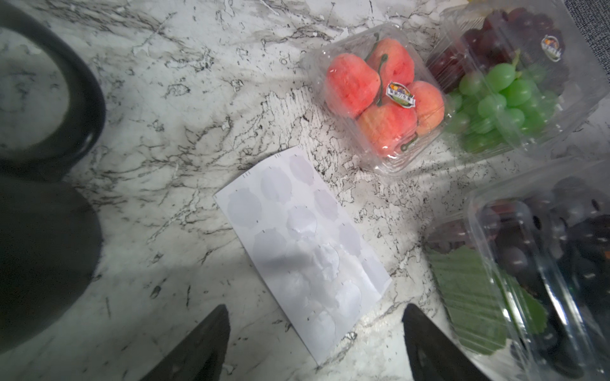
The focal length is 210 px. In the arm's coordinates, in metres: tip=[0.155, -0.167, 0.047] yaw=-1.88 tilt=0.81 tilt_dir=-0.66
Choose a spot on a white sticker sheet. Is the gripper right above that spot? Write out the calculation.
White sticker sheet: at (303, 247)
Spot straight below the gripper: (290, 299)
Offset right in the picture ≈ 0.007 m
Offset up in the picture ≈ 0.030 m
Picture right, in the arm's axes = (cos(yaw), sin(yaw)) = (cos(-1.88), sin(-1.88)) = (-0.304, -0.953)
Picture up, in the arm's axes = (-sin(yaw), cos(yaw)) = (0.953, -0.304)
Move = offset right × picture right + offset up × picture up = 0.007 × (-0.304, -0.953) + 0.030 × (0.953, -0.304) = (0.026, -0.016) m
Target = tip + move = (0.155, -0.167) + (0.026, -0.016) = (0.181, -0.183) m
Distance to move = √(0.026² + (-0.016)²) = 0.031 m
Lined up (within 0.02 m)? 0.031 ≥ 0.02, so no
